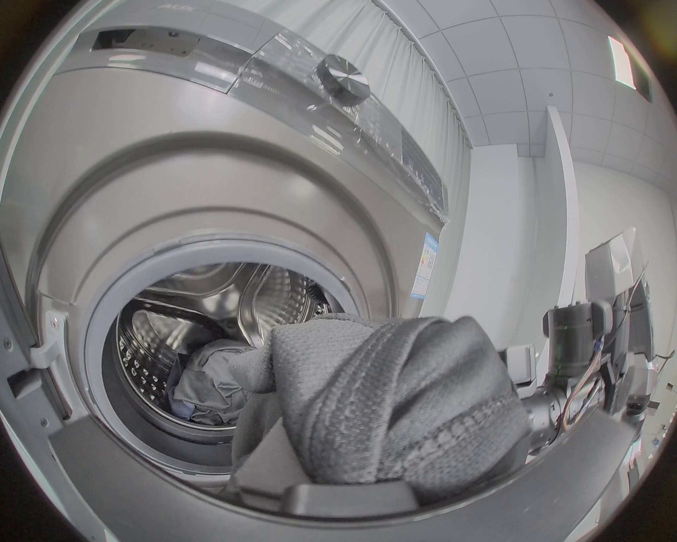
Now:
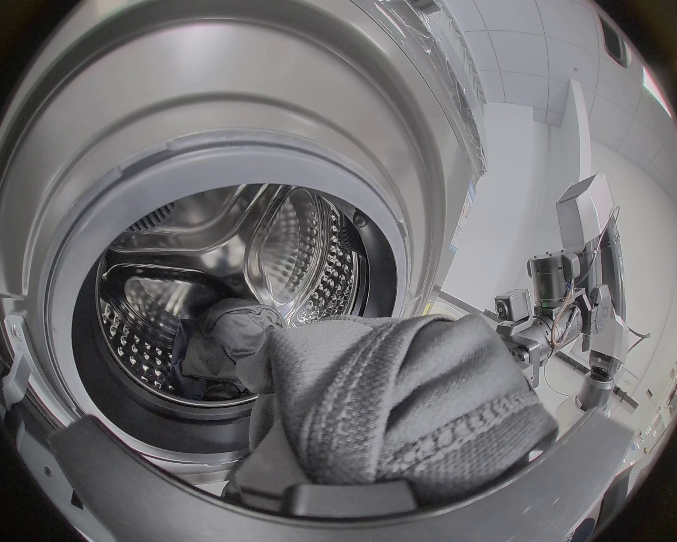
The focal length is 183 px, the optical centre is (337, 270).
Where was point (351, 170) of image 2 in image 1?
[295, 249]
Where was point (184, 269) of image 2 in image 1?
[186, 309]
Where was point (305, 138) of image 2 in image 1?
[262, 233]
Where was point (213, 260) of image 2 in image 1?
[212, 304]
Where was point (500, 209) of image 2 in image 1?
[493, 250]
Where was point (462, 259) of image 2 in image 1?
[460, 303]
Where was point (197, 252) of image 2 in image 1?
[198, 296]
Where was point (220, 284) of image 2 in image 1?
[216, 326]
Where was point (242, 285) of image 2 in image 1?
[235, 329]
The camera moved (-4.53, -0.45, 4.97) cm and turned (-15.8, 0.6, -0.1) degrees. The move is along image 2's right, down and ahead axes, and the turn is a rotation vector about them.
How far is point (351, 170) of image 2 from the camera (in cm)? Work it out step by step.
In image 1: (295, 249)
Lens distortion: too large to triangulate
Depth by eye ≈ 9.4 cm
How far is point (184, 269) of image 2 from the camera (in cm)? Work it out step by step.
In image 1: (186, 309)
Lens distortion: too large to triangulate
Depth by eye ≈ 28.5 cm
